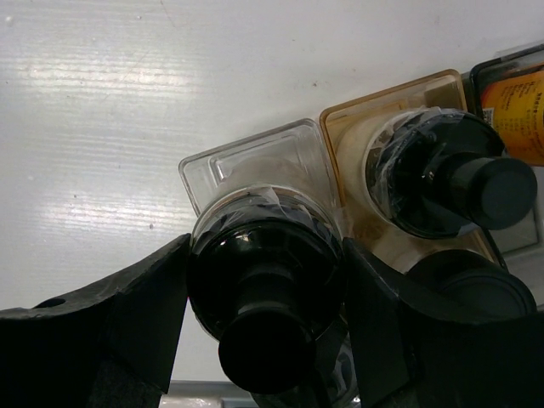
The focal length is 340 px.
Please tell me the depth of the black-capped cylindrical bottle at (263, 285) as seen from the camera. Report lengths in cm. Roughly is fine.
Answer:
The black-capped cylindrical bottle at (263, 285) sits about 10cm away.
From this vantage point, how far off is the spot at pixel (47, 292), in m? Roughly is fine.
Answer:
Depth: 0.26m.
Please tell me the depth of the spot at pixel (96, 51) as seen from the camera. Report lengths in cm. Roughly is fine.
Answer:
The camera is 23cm from the spot at pixel (96, 51).
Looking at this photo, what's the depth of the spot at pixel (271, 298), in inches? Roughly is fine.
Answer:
The spot at pixel (271, 298) sits about 4in away.
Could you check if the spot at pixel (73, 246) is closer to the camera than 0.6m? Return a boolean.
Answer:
True
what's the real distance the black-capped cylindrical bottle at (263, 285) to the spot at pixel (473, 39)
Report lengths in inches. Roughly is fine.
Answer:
It's about 9in.
